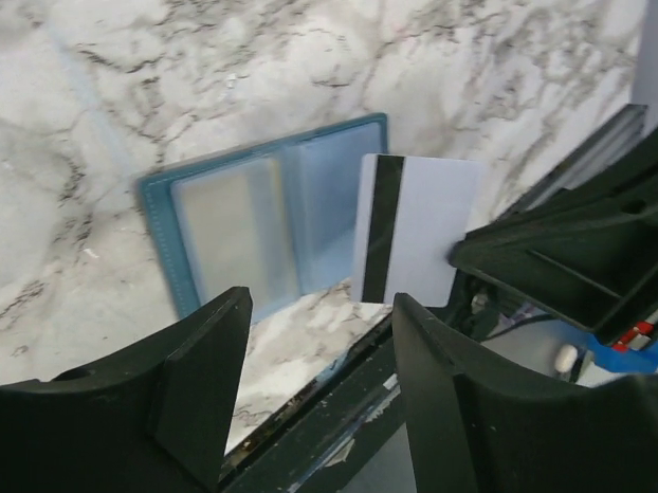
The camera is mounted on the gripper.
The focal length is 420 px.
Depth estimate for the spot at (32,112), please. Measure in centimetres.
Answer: about 15.6 cm
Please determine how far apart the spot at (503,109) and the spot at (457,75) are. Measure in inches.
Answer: about 3.0 in
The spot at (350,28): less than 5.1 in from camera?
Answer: nope
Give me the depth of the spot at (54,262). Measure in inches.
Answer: about 7.0 in
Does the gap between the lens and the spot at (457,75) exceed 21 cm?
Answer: yep
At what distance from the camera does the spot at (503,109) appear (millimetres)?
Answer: about 357 mm
